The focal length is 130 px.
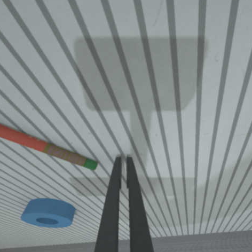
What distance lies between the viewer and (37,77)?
76mm

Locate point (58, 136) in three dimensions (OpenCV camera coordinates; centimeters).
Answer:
(-5.7, 0.9, 10.5)

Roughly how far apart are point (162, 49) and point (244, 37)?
40 mm

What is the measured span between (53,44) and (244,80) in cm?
11.0

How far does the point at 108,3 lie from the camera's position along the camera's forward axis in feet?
0.192

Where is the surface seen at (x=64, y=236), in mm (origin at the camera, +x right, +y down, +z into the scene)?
(-163, 291, 319)

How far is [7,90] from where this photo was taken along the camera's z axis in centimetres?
8.1

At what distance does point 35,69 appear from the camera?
7.4 centimetres

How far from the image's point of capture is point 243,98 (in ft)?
0.281

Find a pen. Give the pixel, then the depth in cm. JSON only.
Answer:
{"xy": [32, 142], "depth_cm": 9.9}

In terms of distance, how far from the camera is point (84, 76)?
0.076 m

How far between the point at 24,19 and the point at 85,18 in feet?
0.093

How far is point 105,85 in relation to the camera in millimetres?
80

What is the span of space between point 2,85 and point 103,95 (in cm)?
6.3

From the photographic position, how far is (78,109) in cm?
9.0
